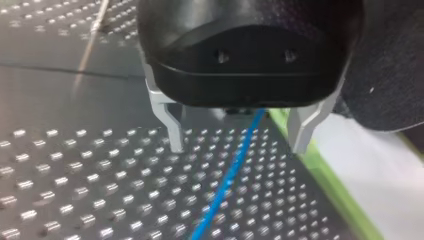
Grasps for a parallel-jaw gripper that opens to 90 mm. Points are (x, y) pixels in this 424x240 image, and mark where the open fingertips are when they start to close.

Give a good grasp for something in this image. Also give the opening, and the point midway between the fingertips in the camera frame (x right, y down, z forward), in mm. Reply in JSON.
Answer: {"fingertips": [[233, 136], [254, 151]], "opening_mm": 27, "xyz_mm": [31, 16, 326]}

